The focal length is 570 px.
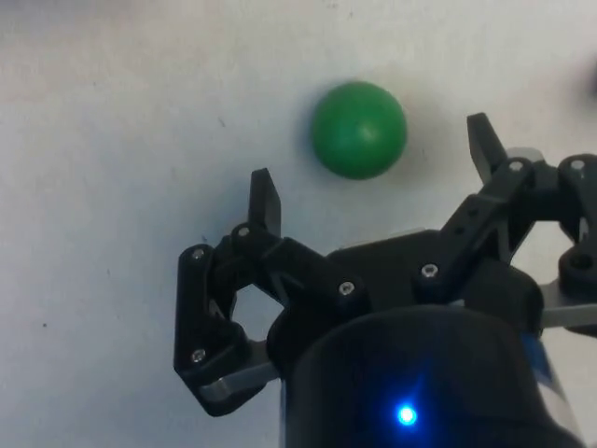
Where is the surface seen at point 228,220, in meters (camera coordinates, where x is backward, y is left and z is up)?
(-0.305, 0.039, 0.007)

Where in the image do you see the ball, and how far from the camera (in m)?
(359, 129), 0.238 m

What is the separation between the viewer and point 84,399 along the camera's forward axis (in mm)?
378

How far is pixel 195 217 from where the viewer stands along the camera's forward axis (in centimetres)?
30.2

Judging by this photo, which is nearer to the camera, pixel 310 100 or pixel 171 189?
pixel 310 100

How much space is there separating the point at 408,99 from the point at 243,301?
0.151 metres

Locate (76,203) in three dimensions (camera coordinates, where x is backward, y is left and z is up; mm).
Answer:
(-290, 113, 15)

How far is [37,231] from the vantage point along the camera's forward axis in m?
0.298

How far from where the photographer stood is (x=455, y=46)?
0.260m

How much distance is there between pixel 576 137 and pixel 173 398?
0.962 feet

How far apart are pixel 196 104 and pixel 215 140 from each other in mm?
20

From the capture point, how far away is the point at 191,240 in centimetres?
31.0

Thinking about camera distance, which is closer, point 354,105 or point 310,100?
point 354,105

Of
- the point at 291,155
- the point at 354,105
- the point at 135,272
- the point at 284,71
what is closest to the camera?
the point at 354,105

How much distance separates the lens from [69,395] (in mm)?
374

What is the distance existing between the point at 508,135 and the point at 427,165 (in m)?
0.043

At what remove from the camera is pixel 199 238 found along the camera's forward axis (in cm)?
31.0

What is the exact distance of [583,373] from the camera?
41.1 centimetres
